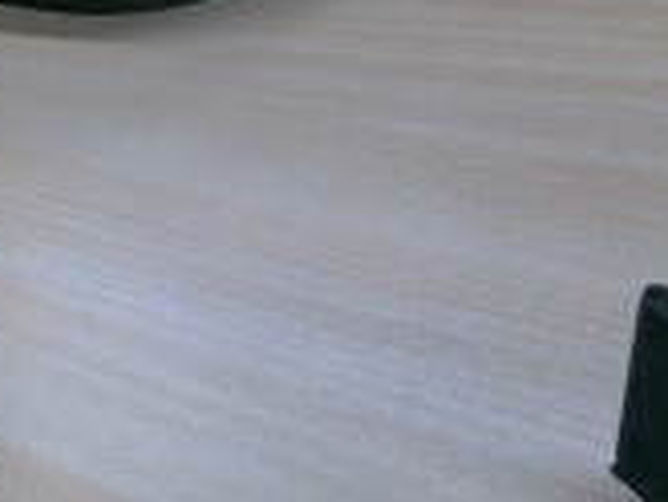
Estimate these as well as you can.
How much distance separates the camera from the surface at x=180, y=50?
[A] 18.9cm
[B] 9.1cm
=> [A]
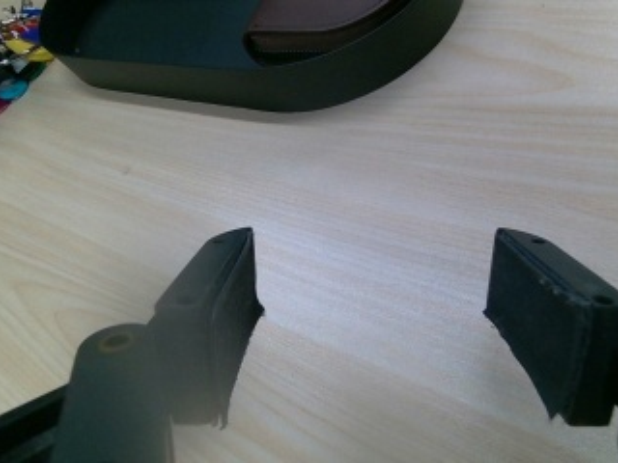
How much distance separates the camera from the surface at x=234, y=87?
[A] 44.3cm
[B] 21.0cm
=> [B]
